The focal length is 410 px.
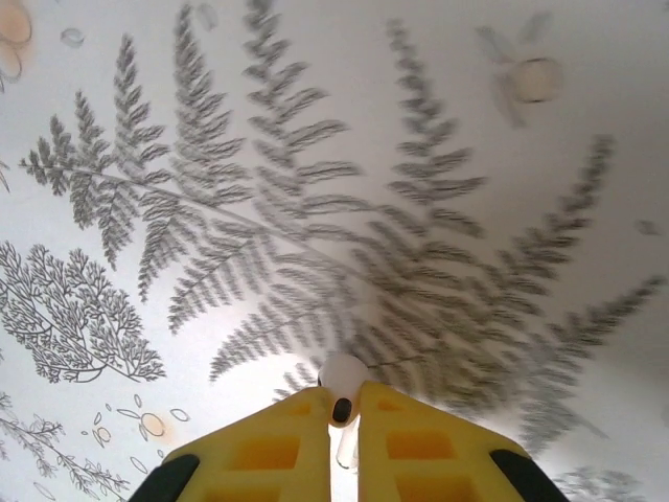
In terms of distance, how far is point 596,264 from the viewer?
0.078m

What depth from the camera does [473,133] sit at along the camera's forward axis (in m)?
0.078

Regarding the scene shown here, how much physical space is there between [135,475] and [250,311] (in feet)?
0.298

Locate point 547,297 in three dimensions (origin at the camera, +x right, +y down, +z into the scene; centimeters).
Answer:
(4.3, 1.0, 8.3)

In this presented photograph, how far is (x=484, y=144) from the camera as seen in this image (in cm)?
7.8

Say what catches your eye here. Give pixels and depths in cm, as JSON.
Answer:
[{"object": "earbud", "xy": [342, 373], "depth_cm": 10.0}]

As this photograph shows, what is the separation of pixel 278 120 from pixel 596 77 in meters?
0.061

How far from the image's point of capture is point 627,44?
67 millimetres

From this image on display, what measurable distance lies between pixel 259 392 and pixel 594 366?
8.3 centimetres

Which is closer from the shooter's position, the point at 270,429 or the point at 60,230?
the point at 270,429

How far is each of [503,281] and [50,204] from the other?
12.5cm

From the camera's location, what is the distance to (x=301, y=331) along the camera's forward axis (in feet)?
0.341

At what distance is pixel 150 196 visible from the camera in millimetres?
107

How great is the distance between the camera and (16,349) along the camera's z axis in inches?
5.74

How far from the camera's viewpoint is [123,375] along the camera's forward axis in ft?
0.431

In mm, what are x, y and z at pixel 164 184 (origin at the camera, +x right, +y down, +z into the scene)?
(-44, -17, 104)

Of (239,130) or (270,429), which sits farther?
(239,130)

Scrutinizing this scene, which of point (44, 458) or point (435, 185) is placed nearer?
point (435, 185)
